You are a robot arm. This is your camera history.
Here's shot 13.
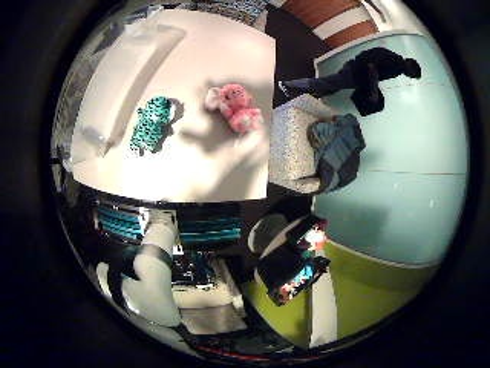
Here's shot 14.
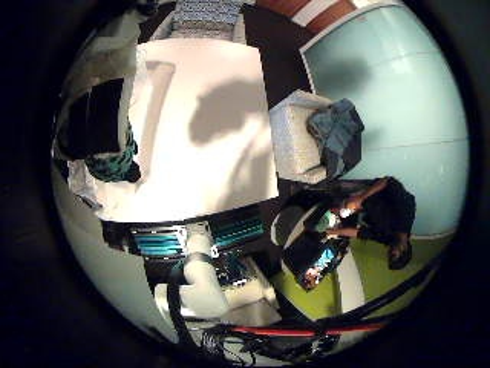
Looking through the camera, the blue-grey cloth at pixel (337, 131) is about 41.9 in away.
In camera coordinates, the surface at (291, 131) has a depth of 39.5 in.
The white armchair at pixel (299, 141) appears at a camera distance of 40.2 in.
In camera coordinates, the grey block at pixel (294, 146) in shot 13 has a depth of 37.6 in.
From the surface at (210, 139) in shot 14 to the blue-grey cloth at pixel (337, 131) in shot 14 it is 48.8 in.
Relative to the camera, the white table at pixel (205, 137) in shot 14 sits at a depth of 15.1 in.
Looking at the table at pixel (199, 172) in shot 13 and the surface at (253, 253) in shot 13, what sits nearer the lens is the table at pixel (199, 172) in shot 13.
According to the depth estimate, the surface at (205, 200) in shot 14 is 14.5 in from the camera.
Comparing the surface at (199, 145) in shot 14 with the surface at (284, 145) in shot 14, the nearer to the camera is the surface at (199, 145) in shot 14.
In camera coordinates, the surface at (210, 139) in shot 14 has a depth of 15.4 in.
